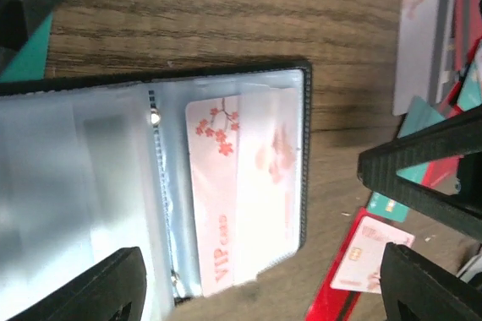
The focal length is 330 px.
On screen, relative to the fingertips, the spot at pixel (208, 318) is lower.
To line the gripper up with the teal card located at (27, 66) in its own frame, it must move 5 centimetres up.
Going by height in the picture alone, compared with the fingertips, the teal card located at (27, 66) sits higher.
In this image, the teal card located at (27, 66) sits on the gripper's left.
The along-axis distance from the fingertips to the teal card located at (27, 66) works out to 3 centimetres.
